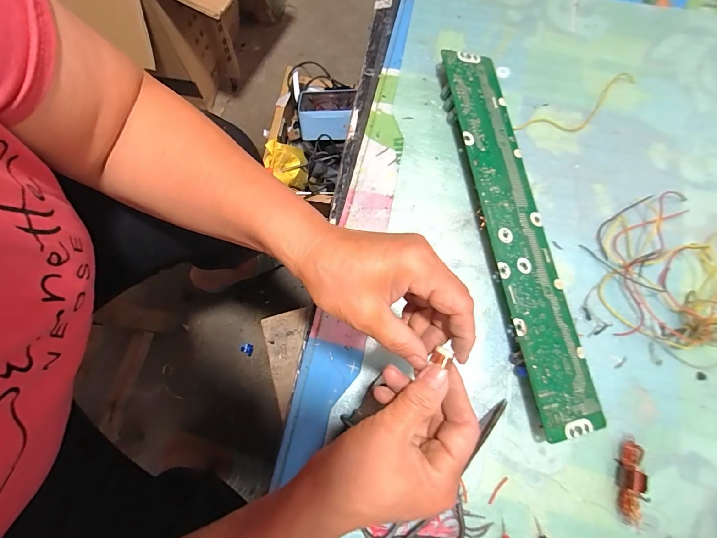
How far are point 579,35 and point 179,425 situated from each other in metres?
0.933

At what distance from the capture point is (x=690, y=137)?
495 millimetres

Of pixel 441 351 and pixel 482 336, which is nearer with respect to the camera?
pixel 441 351

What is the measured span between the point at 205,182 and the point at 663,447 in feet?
1.757

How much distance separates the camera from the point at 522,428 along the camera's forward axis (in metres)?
0.406

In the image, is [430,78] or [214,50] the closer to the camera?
[430,78]

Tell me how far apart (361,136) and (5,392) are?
45.7 centimetres

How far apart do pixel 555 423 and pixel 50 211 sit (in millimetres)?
474

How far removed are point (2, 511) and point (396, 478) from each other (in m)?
0.226

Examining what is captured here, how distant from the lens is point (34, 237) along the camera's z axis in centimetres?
21.4

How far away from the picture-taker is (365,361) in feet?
1.405

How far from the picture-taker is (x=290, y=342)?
1.485 ft

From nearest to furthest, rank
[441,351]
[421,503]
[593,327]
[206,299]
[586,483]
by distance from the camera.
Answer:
[421,503], [441,351], [586,483], [593,327], [206,299]

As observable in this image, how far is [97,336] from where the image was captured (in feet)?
1.665

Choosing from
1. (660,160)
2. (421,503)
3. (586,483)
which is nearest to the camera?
(421,503)

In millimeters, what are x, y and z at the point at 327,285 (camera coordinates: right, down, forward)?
(-20, 11, 232)

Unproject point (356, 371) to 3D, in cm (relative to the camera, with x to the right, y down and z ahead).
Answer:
(-0.2, 12.0, 42.4)

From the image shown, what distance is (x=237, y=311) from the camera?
0.734 metres

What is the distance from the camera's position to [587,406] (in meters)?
0.400

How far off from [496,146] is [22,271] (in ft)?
1.613

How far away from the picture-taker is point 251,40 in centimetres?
89.1

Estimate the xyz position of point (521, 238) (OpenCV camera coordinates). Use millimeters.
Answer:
(201, -37, 446)

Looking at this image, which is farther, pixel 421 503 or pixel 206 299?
pixel 206 299
